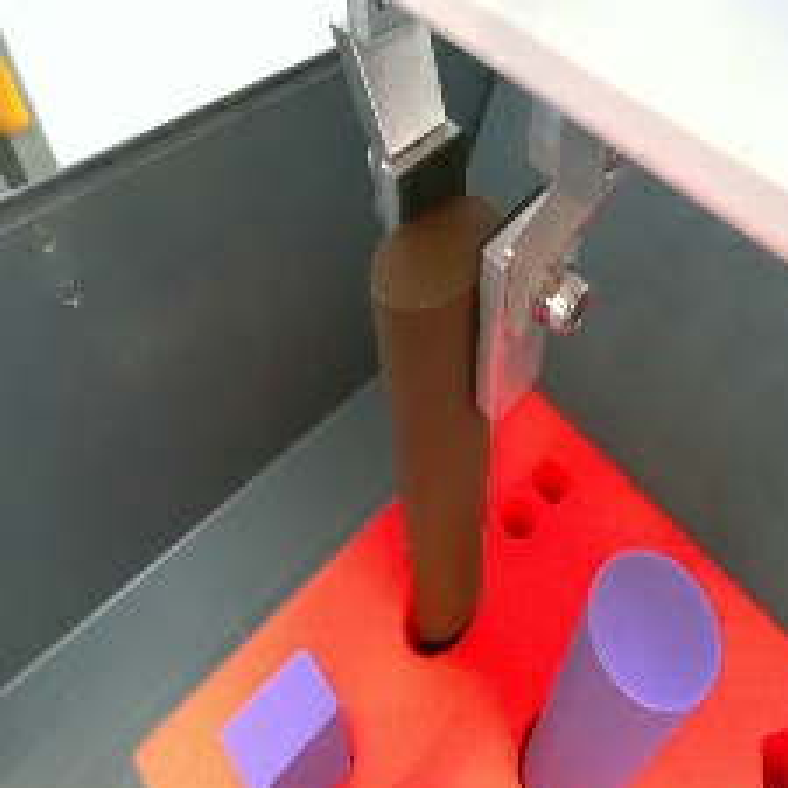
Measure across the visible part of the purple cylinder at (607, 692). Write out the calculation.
Physical size ≈ 3.3 cm
Edge pixels: (560, 672), (676, 721)
Size in the image = √((676 - 560)² + (721 - 672)²) = 126 px
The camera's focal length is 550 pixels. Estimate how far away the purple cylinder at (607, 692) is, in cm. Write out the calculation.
Distance from the camera = focal length · physical size / size in the image = 550 · 3.3 / 126 = 14.4 cm
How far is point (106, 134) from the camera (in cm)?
29.0
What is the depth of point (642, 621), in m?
0.136
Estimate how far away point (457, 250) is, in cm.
12.0
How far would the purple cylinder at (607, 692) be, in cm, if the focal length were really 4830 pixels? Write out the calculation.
Distance from the camera = focal length · physical size / size in the image = 4830 · 3.3 / 126 = 126.5 cm
